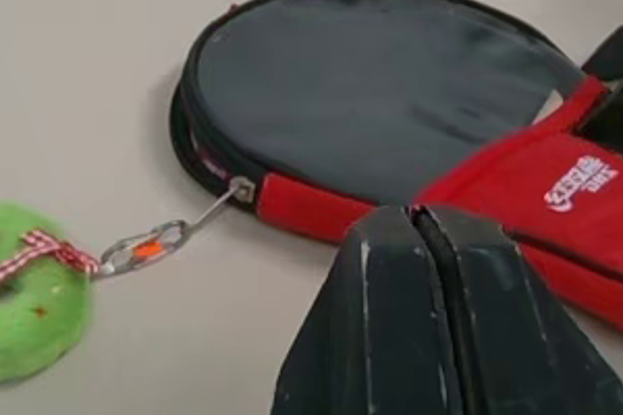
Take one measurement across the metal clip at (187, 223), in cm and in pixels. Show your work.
Physical size: about 6.4 cm
Opposite edges: (94, 274), (251, 190)
Size in pixels = sqrt((251 - 94)^2 + (274 - 190)^2) = 178 px
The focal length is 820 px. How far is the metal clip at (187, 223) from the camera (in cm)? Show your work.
Depth = focal length * physical size / size in pixels = 820 * 6.4 / 178 = 29.5 cm
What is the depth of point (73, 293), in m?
0.273
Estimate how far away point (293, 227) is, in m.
0.304
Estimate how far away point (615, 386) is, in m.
0.067
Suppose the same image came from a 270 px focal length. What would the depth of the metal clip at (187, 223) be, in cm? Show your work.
Depth = focal length * physical size / size in pixels = 270 * 6.4 / 178 = 9.7 cm
